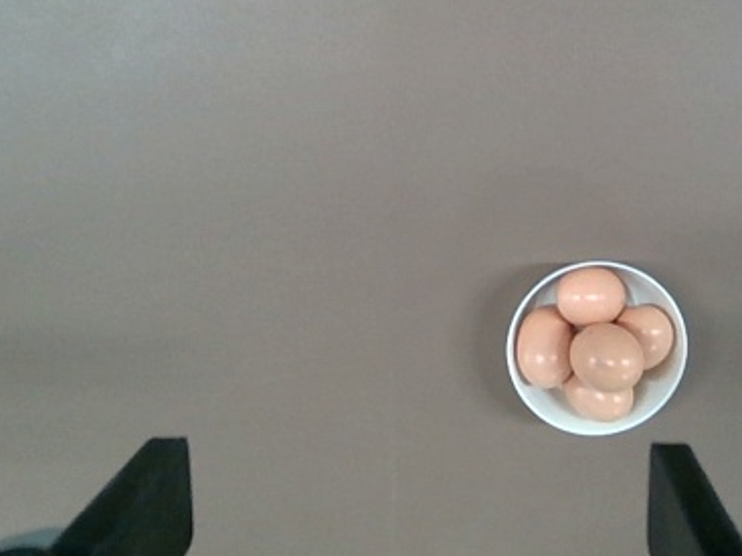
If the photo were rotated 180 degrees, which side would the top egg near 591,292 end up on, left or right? Left
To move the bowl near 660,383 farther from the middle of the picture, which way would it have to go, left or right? Right
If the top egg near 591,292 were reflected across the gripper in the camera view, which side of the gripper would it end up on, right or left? Left
